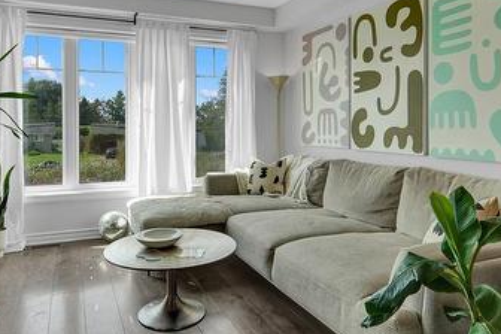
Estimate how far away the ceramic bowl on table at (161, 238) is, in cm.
256.4
